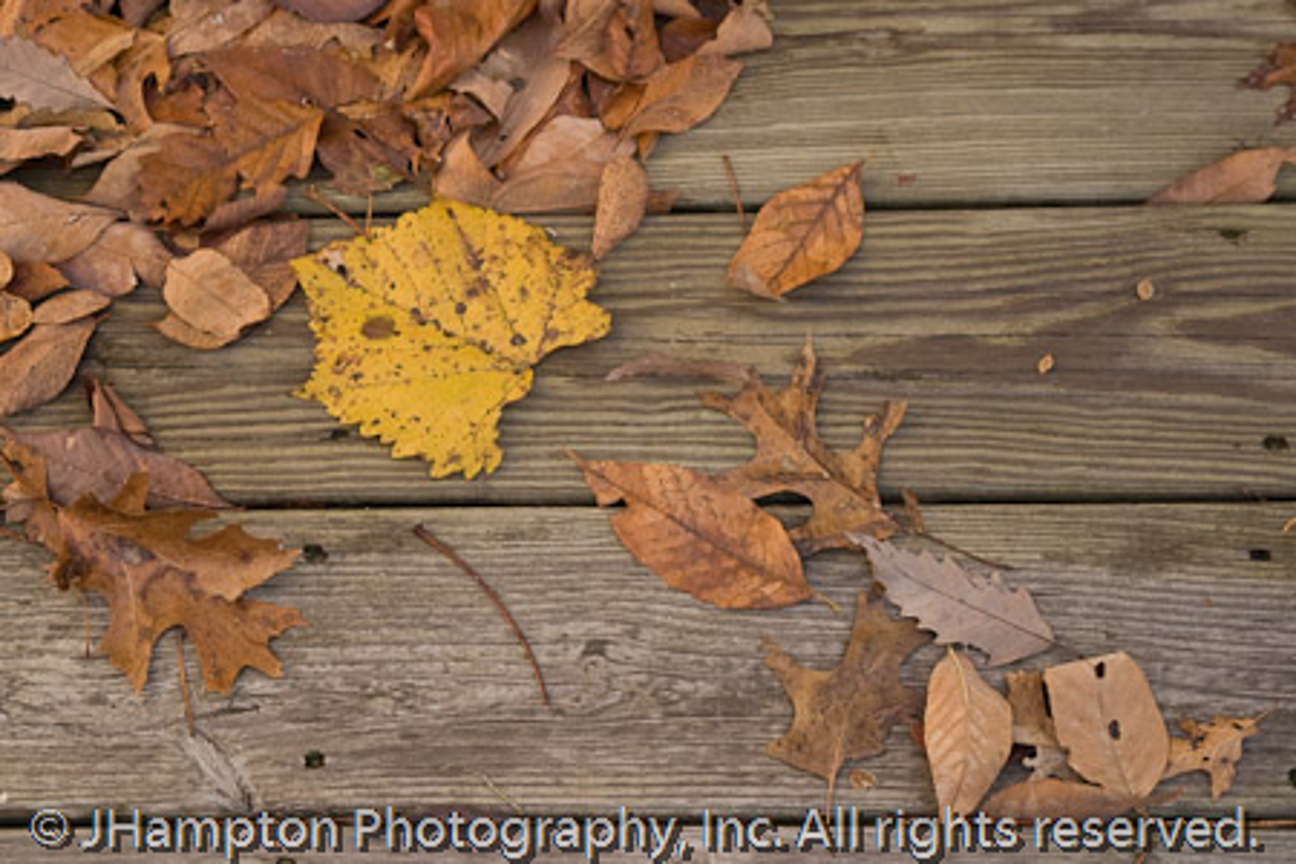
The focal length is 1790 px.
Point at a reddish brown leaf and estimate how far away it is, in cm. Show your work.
Position in the image: (698, 534)
Edges: (574, 459), (804, 597)
Span in the image = sqrt((804 - 574)^2 + (597 - 459)^2) = 268 px
Real span ≈ 12.7 cm
Depth = focal length * real span / span in the image = 1790 * 12.7 / 268 = 84.8 cm
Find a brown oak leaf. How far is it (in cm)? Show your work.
Position in the image: (848, 695)
Edges: (796, 767), (902, 623)
Span in the image = sqrt((902 - 796)^2 + (767 - 623)^2) = 179 px
Real span ≈ 8.3 cm
Depth = focal length * real span / span in the image = 1790 * 8.3 / 179 = 83.0 cm
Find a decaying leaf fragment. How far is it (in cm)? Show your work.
Position in the image: (442, 326)
Edges: (300, 393), (586, 263)
Span in the image = sqrt((586 - 300)^2 + (393 - 263)^2) = 314 px
Real span ≈ 15.3 cm
Depth = focal length * real span / span in the image = 1790 * 15.3 / 314 = 87.2 cm
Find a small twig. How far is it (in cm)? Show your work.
Position in the image: (493, 600)
Edges: (421, 525), (551, 704)
Span in the image = sqrt((551 - 421)^2 + (704 - 525)^2) = 221 px
Real span ≈ 10.5 cm
Depth = focal length * real span / span in the image = 1790 * 10.5 / 221 = 85.0 cm
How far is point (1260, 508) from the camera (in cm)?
85.5
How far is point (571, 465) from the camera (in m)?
0.870
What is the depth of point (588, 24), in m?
0.921
